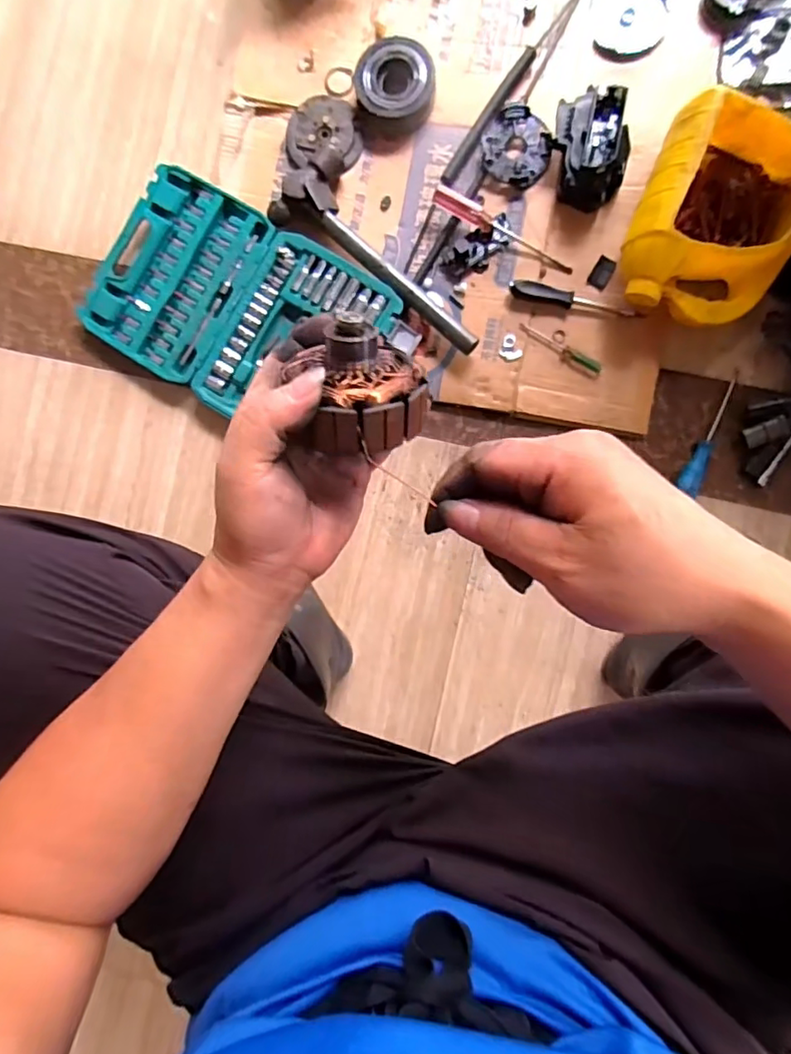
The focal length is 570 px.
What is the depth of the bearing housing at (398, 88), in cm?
74.9
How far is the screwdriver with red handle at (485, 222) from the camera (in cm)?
72.3
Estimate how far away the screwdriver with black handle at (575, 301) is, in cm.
70.8
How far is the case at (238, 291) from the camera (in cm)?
76.8
